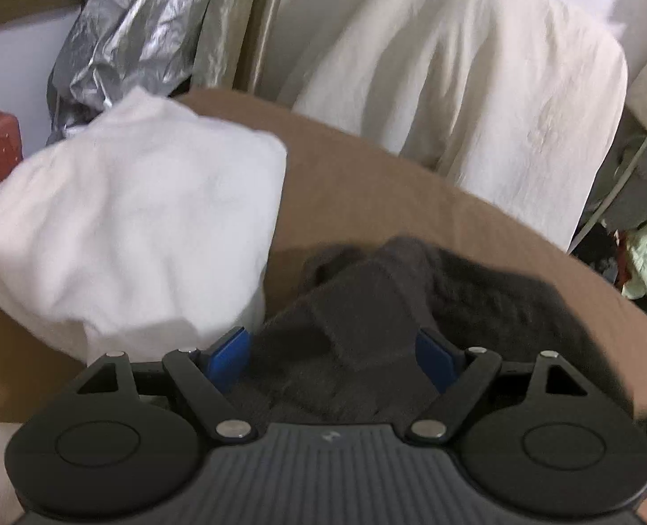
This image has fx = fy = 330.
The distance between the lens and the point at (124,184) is 226 millimeters.
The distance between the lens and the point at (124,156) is 242 millimeters.
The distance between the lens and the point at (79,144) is 241 millimeters.
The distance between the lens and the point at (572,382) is 69 millimeters.
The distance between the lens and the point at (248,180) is 293 millimeters.
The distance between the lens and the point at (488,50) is 569 millimeters.
